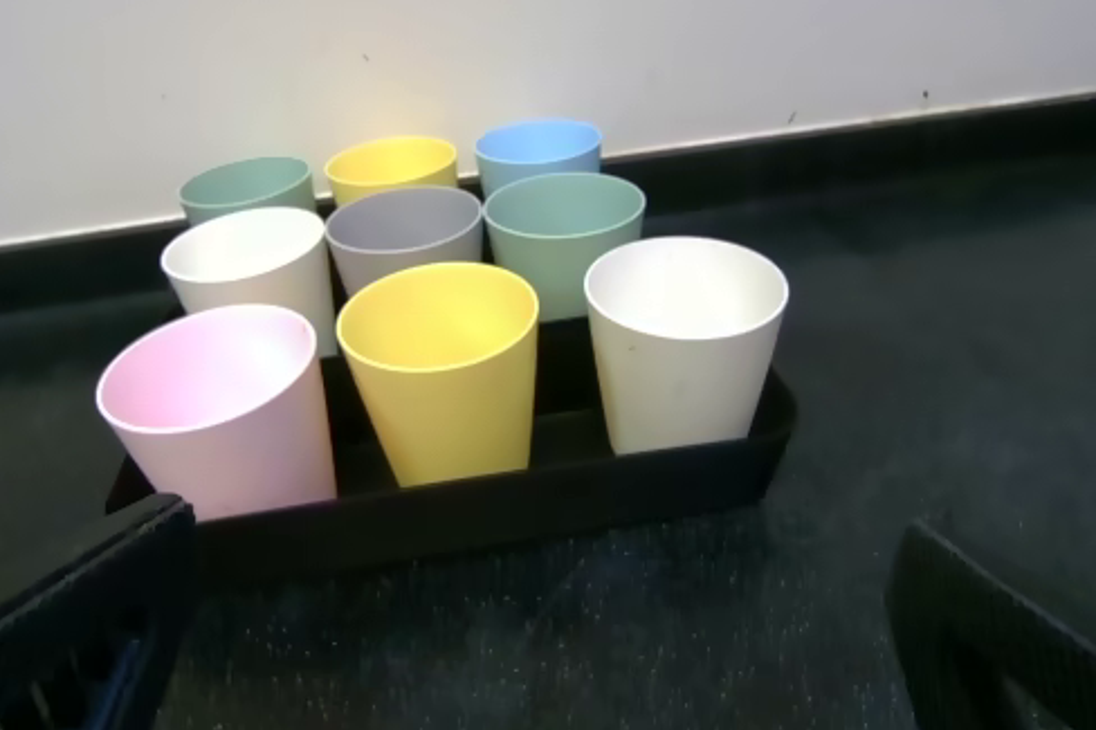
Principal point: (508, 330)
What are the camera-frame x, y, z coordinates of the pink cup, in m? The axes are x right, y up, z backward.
[-0.120, -0.026, -0.291]
